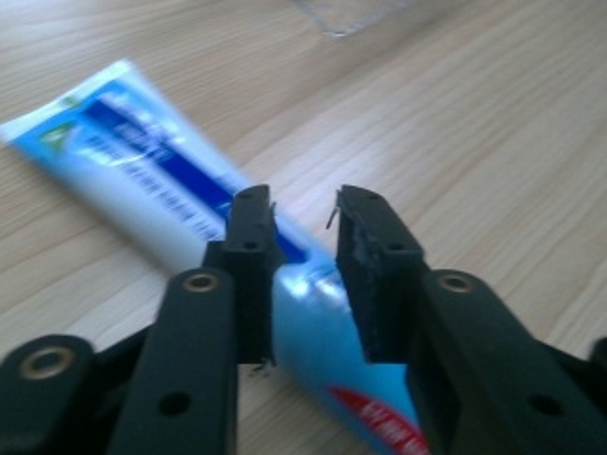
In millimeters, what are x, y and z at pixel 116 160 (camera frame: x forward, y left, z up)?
(138, 65, 23)

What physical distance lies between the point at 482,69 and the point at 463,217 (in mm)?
94

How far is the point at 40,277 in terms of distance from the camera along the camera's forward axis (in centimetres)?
13.8

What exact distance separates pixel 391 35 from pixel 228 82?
95 millimetres

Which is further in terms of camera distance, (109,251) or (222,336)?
(109,251)

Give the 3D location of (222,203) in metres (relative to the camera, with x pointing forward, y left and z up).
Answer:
(0.137, 0.027, 0.008)

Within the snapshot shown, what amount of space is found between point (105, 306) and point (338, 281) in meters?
0.08

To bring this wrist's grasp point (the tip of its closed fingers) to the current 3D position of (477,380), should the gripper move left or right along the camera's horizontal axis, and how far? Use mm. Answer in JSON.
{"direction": "right", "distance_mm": 20}

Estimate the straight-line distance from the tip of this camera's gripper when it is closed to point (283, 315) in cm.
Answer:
2.2

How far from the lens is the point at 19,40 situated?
0.18 meters

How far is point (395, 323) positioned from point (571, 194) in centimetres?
16.0

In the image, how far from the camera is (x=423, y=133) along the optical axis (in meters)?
0.20

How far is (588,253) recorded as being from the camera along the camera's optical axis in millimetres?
186

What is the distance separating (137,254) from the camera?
14.8 cm

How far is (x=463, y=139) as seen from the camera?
0.20 metres

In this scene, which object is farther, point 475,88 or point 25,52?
point 475,88

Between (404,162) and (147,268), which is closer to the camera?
(147,268)

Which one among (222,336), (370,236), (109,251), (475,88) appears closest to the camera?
(222,336)

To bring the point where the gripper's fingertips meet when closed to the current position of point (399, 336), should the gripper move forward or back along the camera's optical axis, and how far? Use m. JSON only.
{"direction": "back", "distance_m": 0.028}

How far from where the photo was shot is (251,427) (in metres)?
0.13

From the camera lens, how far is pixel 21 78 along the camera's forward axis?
17.0 cm

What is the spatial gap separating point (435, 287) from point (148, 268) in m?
0.11

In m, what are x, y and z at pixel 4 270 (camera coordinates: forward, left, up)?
(0.137, 0.105, -0.015)

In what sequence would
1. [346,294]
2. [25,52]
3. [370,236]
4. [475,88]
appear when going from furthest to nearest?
[475,88], [25,52], [346,294], [370,236]

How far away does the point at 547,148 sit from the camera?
208 mm

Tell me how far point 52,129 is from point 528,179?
205 millimetres

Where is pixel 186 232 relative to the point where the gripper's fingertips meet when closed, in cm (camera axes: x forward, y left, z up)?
(1.9, 4.1, 0.5)
